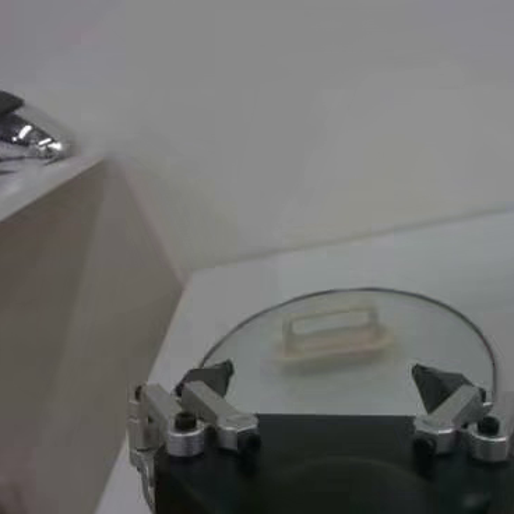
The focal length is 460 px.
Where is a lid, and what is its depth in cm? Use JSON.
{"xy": [324, 354], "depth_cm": 41.2}
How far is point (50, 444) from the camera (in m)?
0.83
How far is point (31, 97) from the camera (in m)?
0.60
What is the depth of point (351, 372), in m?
0.43
